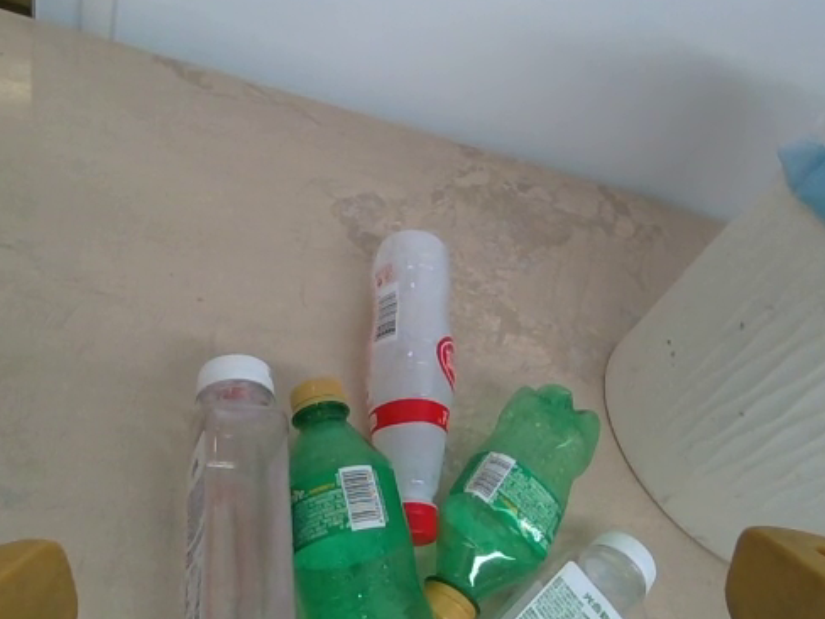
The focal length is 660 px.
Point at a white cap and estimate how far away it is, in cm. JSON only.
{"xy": [235, 372], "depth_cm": 33.9}
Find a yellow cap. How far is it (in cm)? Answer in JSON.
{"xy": [450, 608], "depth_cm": 32.7}
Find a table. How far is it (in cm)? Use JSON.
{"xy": [58, 225], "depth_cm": 41.6}
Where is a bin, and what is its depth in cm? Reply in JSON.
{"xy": [766, 379], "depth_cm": 35.8}
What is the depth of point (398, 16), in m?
0.58
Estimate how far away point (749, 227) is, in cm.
38.5
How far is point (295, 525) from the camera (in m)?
0.31
